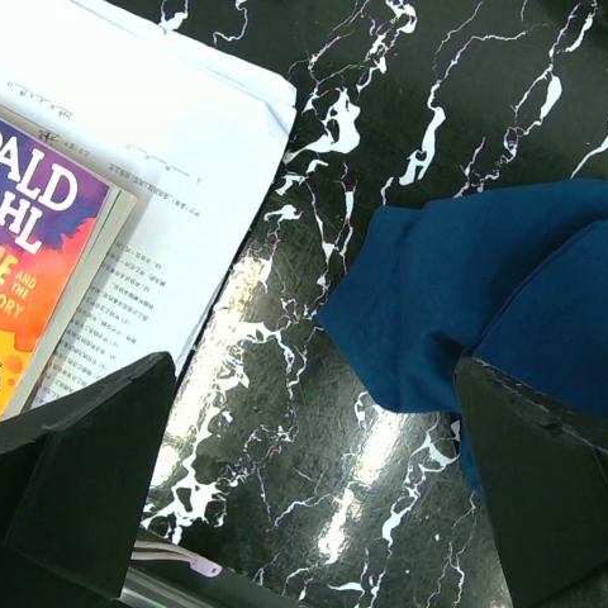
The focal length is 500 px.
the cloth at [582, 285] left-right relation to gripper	Right
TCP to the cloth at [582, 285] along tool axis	90 mm
